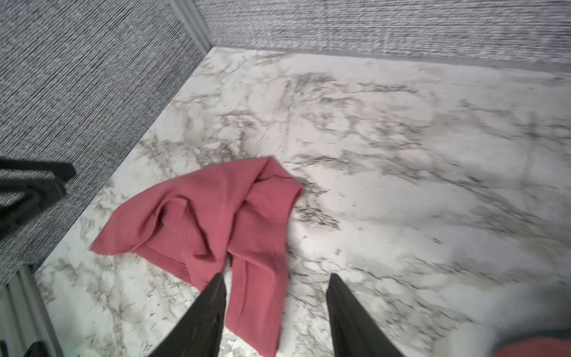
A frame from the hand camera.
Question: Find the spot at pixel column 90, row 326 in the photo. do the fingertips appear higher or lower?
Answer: higher

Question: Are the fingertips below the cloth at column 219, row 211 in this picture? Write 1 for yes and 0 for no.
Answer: 1

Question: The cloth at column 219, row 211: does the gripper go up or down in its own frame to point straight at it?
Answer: down

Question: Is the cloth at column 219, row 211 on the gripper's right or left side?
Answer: left

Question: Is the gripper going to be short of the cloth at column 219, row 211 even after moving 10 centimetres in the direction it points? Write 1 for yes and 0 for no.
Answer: 1

